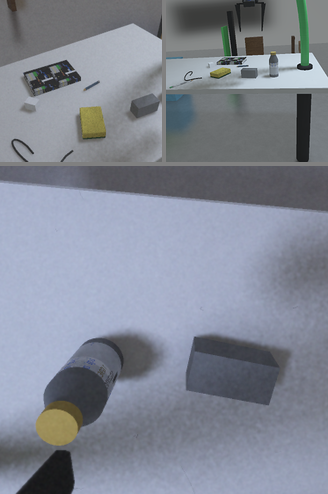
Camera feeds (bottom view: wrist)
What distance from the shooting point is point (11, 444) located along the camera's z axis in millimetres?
438

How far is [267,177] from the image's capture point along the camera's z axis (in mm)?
976

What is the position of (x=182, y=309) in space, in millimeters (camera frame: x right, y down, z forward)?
(20, -22, 378)

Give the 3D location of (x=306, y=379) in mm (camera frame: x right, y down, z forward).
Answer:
(161, 56, 392)

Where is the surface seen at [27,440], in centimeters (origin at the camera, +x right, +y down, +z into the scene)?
(-15.5, 12.8, 43.5)

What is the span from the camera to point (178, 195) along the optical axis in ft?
3.305

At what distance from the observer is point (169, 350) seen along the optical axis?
393 millimetres

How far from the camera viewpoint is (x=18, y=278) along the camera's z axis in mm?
381

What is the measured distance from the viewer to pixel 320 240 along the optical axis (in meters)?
0.349

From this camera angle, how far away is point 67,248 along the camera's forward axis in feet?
1.211

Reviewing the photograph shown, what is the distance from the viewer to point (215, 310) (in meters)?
0.377

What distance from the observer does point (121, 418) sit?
41.9 cm
